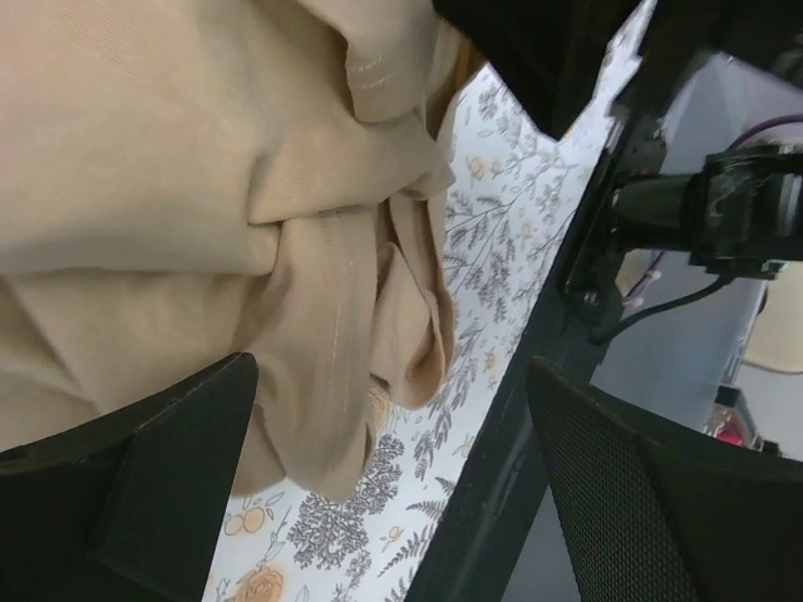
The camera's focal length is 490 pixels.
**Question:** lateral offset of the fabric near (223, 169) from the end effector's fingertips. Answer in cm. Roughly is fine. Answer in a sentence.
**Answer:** The side offset from the fingertips to the fabric near (223, 169) works out to 4 centimetres left.

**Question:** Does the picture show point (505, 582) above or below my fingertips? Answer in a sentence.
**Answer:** In the picture, point (505, 582) is below the fingertips.

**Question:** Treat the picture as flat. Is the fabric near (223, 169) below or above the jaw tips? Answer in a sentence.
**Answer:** In the picture, the fabric near (223, 169) is above the jaw tips.

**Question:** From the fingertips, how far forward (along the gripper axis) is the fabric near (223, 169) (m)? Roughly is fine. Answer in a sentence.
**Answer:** The fingertips would draw level with the fabric near (223, 169) after a forward move of 0.02 metres.

